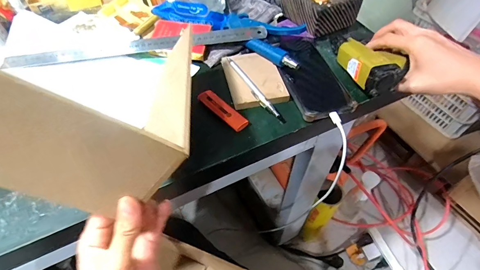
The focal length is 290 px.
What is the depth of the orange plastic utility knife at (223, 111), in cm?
39.8
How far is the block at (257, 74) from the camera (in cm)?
43.6
